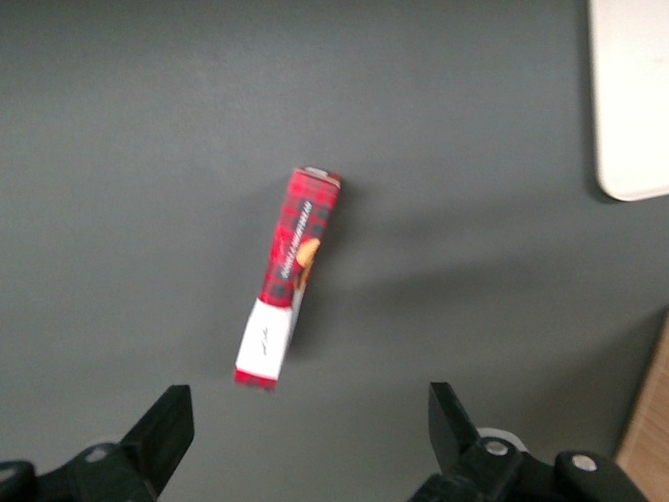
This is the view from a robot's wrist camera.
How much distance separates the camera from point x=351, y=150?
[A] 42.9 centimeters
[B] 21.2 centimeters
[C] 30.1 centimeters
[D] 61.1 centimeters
A
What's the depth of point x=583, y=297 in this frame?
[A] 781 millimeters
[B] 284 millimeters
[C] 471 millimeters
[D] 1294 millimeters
C
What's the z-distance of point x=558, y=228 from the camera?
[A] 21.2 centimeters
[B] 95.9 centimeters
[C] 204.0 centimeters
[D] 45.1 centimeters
D
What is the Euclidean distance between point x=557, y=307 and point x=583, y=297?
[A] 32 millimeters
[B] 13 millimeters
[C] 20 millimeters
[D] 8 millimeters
A
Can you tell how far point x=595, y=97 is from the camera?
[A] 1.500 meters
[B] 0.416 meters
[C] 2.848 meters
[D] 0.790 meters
B
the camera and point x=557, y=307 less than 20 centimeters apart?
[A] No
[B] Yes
A
